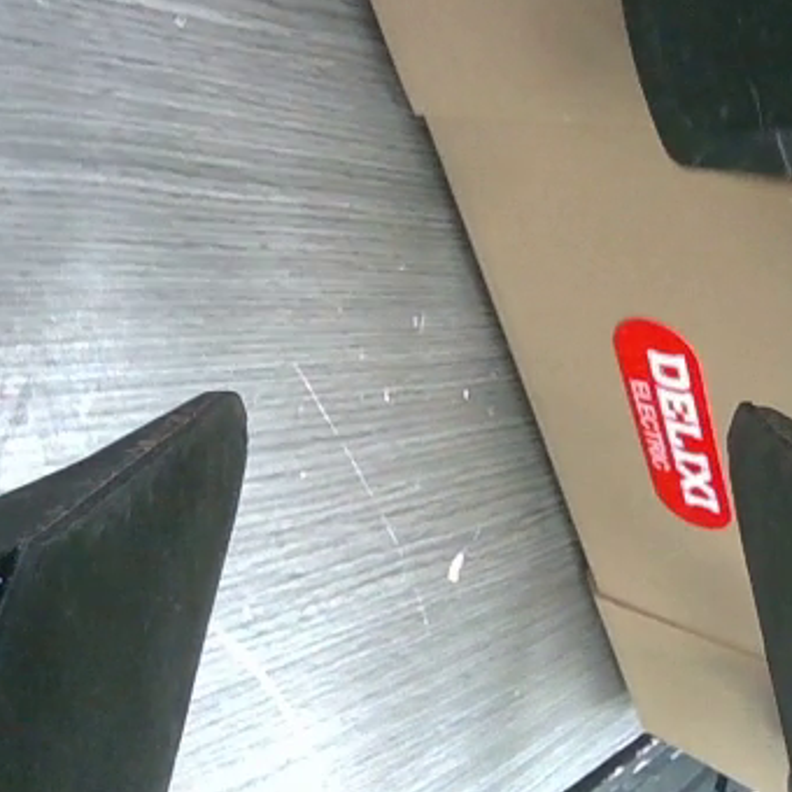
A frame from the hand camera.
Gripper needs to go left or right to reach the red-lettered label @ [662, 371]?
right

how far till the fingertips are even with the red-lettered label @ [662, 371]
Measure in mm.
57

